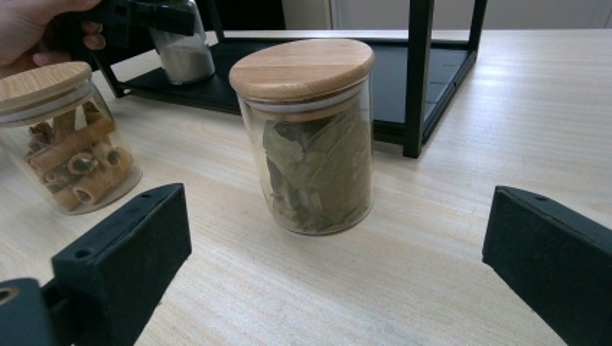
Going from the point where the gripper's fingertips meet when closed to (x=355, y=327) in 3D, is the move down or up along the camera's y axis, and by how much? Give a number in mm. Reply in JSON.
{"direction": "down", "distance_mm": 58}

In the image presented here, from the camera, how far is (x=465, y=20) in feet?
5.064

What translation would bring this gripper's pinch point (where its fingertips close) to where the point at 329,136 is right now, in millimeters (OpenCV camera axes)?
(2, -23, 29)

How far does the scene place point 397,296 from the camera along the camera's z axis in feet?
0.461

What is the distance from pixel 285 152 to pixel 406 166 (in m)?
0.105

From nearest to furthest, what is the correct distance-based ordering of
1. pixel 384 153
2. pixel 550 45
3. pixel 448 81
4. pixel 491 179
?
pixel 491 179, pixel 384 153, pixel 448 81, pixel 550 45

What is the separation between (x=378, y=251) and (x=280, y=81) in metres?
0.097

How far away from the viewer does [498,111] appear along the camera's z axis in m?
0.257

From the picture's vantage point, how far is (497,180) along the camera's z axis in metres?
0.192

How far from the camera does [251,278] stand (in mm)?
158

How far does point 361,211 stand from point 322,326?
0.221ft

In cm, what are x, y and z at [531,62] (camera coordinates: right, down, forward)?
(23.7, -11.7, 32.7)

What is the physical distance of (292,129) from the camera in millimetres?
137

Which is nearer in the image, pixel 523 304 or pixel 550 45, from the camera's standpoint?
pixel 523 304

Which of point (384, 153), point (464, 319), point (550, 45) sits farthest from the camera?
point (550, 45)

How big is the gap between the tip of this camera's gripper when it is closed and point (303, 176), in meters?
0.041

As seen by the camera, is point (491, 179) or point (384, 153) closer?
point (491, 179)

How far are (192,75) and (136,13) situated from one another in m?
0.081

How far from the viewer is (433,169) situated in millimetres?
208

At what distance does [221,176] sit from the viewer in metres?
0.234

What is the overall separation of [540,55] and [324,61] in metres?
0.325

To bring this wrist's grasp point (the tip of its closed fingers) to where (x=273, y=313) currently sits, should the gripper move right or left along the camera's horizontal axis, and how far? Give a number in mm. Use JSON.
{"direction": "left", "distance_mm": 23}

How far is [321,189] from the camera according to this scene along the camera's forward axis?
0.515 ft

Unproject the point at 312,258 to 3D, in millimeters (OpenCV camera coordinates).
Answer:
(3, 44, 163)

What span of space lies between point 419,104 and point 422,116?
10mm

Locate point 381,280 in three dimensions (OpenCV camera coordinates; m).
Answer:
(0.036, 0.050, 0.148)

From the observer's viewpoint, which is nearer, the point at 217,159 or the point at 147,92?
the point at 217,159
